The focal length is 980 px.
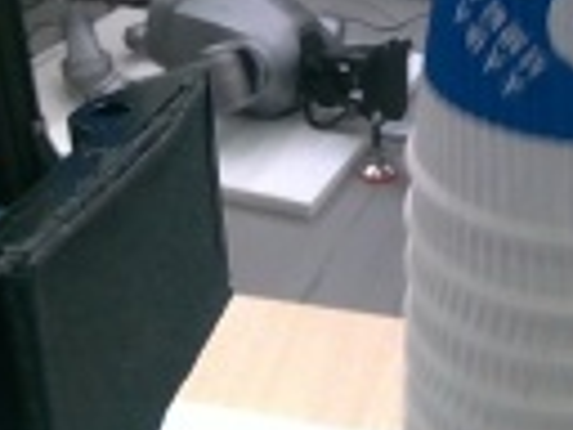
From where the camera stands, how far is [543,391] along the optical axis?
0.214 m

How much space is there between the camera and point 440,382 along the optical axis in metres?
0.234

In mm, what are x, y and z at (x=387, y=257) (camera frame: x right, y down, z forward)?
(177, 73, 1698)

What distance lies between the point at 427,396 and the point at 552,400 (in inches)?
1.44

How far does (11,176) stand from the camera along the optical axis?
1425 mm

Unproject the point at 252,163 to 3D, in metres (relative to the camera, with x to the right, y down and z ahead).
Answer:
(-0.057, -0.101, 1.920)

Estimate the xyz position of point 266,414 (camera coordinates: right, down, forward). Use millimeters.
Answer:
(-8, 104, 539)

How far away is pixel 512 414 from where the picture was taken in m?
0.222

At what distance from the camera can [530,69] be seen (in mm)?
176

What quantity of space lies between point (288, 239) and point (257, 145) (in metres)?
0.286

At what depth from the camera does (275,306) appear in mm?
631

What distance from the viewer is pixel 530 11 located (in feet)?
0.563

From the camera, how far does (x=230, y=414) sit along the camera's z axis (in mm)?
541

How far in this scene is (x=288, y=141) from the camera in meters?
1.978
